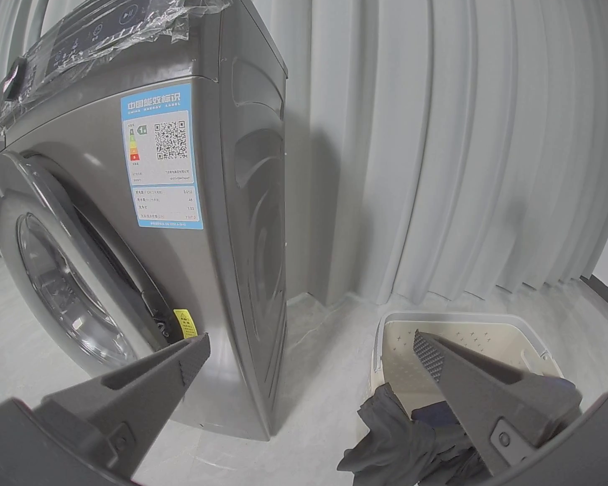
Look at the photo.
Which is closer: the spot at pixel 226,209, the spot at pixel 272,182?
The spot at pixel 226,209.
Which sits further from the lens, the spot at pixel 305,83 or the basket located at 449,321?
The spot at pixel 305,83.
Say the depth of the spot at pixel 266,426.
About 0.389 m.
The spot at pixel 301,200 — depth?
About 0.752 m.
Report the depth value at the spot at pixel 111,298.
About 0.147 m.
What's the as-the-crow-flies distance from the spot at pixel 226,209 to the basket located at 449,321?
About 0.491 m.
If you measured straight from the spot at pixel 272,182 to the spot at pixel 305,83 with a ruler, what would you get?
About 0.434 m.
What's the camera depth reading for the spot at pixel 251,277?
About 0.273 m.
